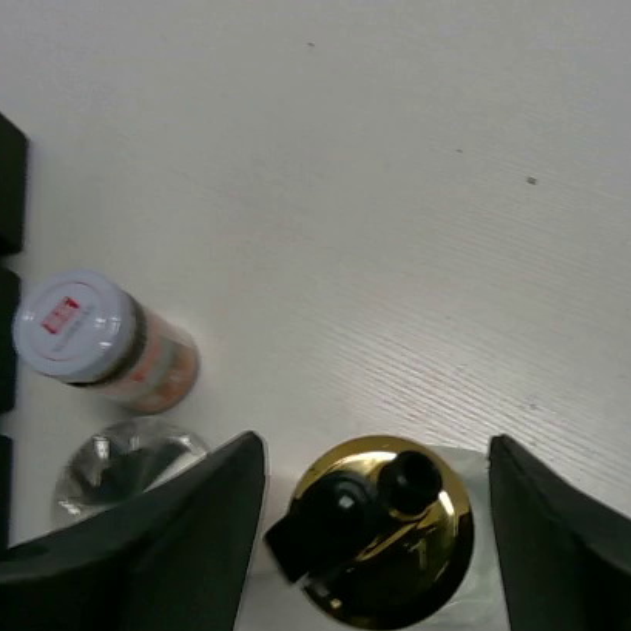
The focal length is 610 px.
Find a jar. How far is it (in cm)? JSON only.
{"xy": [84, 332], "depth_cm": 31.5}
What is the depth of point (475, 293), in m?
0.396
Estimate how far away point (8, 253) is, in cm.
44.1
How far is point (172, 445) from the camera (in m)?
0.234
